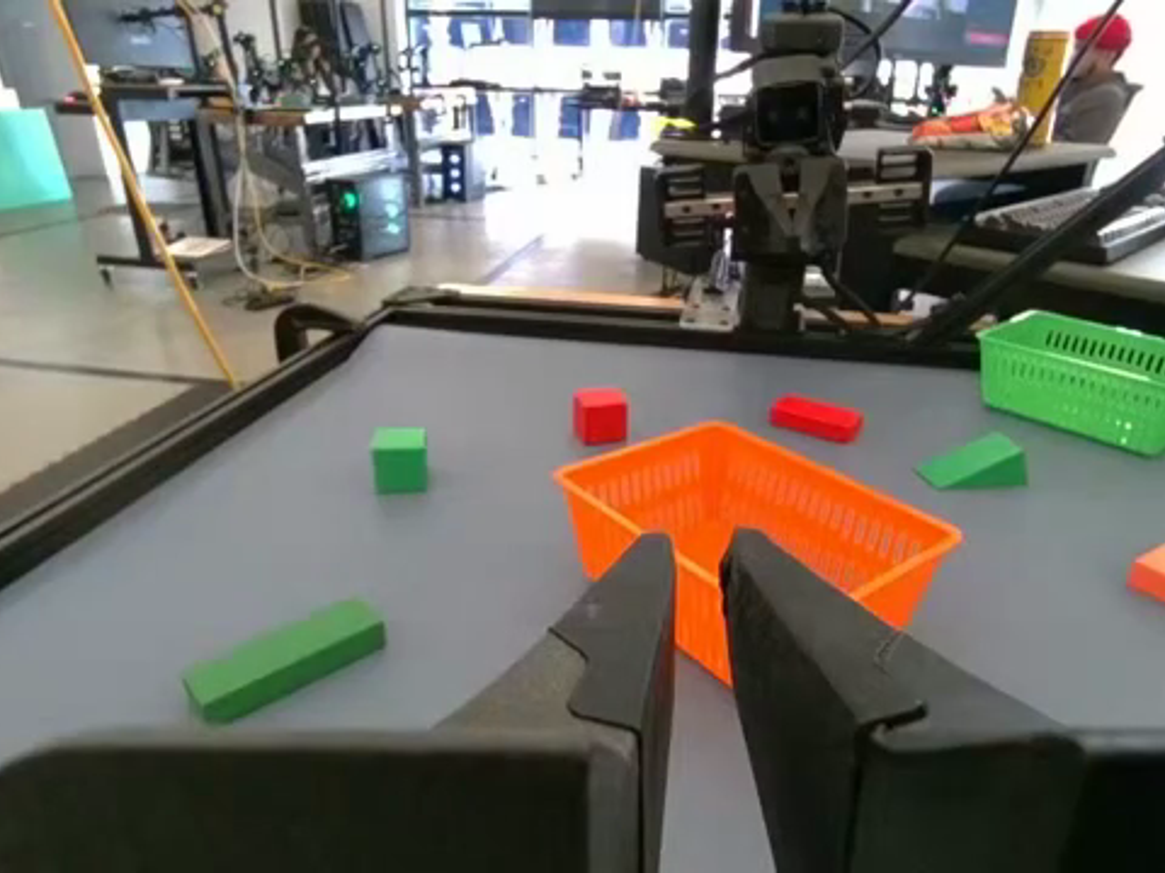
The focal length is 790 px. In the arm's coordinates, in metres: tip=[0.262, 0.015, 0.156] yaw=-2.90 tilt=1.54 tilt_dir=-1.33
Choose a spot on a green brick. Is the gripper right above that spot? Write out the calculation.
Green brick: pixel (307, 651)
Going straight down, the gripper lands: below the picture
Gap right in the picture ~ -0.140 m
Gap up in the picture ~ 0.169 m
Picture right, in the arm's axes = (cos(yaw), sin(yaw)) = (cos(-2.90), sin(-2.90)) = (-0.971, -0.239)
Picture up, in the arm's axes = (-sin(yaw), cos(yaw)) = (0.239, -0.971)
Move = gap right * picture right + gap up * picture up = -0.140 * (-0.971, -0.239) + 0.169 * (0.239, -0.971) = (0.176, -0.131) m
New position = tip + move = (0.262, 0.015) + (0.176, -0.131) = (0.438, -0.116) m
Distance to move = sqrt(0.176**2 + (-0.131)**2) = 0.219 m
Lined up (within 0.02 m)? 0.219 >= 0.02, so no
